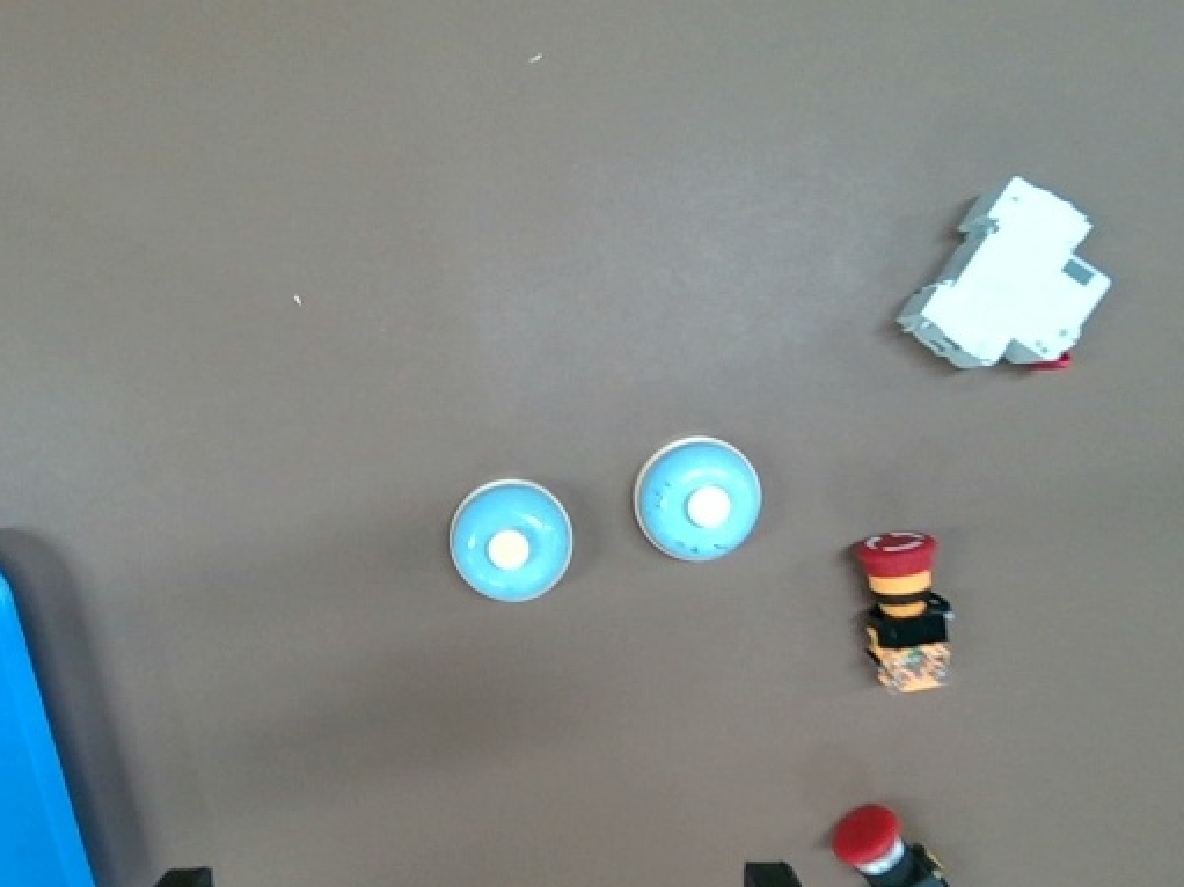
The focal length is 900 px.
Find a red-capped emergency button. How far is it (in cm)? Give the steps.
Location: (895, 552)
Edge pixels: (858, 553), (934, 553)
Apparent span = 934 - 858 = 76 px
Actual span ~ 3.6 cm
Distance from the camera = focal length * actual span / apparent span = 900 * 3.6 / 76 = 42.6 cm
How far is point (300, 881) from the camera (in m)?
0.514
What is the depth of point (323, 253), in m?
0.455
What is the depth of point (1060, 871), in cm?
49.6
